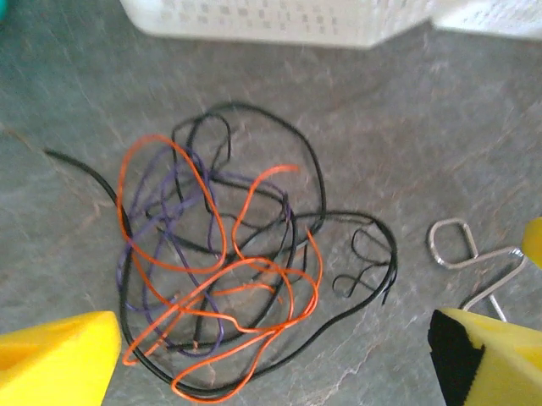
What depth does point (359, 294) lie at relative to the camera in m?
0.232

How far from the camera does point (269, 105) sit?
24.0 centimetres

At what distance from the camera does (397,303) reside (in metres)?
0.241

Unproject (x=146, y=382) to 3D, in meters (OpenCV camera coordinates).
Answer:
(-0.065, 0.096, 0.178)

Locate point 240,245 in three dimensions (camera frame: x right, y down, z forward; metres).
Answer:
(-0.016, 0.026, 0.210)

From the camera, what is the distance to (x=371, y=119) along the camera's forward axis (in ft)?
0.882

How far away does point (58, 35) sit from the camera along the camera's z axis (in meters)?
0.200

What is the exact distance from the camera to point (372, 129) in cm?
26.7

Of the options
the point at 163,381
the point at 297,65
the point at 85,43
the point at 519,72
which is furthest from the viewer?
the point at 519,72

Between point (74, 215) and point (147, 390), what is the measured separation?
4.07 inches

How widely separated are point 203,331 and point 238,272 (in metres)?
0.040

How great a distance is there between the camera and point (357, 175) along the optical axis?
25.3 cm

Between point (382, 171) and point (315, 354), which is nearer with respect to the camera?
point (315, 354)

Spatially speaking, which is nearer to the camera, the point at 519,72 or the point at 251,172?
the point at 251,172

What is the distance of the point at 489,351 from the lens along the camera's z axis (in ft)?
0.224

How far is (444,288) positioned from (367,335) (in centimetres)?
8.0

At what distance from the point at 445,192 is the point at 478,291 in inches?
3.33
